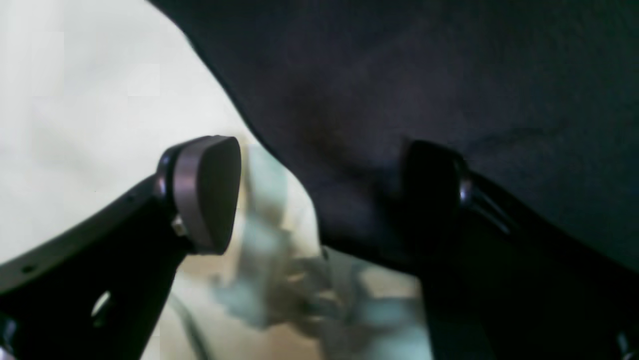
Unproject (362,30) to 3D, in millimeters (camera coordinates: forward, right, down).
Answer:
(128, 20, -70)

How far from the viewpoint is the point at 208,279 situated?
0.150m

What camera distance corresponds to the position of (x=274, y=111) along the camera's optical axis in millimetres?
138

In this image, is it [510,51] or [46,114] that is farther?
[46,114]

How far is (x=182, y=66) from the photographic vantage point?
145mm

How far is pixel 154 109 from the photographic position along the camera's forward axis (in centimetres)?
15.0

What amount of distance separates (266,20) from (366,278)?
0.137m

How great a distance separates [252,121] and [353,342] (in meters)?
0.124

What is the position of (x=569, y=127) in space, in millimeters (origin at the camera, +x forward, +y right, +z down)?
(116, 107, -23)

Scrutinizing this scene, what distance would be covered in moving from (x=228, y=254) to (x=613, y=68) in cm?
19.5

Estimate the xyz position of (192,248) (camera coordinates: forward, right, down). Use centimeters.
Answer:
(7.8, -3.7, 1.9)

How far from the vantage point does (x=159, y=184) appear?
68 mm

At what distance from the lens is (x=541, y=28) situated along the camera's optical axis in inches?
4.52

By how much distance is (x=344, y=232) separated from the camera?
13.6 cm

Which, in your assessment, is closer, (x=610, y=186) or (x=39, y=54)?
(x=610, y=186)

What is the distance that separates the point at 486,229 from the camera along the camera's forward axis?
65 millimetres

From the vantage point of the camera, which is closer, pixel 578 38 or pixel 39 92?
pixel 578 38

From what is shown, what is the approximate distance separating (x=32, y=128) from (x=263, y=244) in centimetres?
16.4

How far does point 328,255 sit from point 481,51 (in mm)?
117

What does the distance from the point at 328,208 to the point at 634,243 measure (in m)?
0.134

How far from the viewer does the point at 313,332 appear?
0.466ft
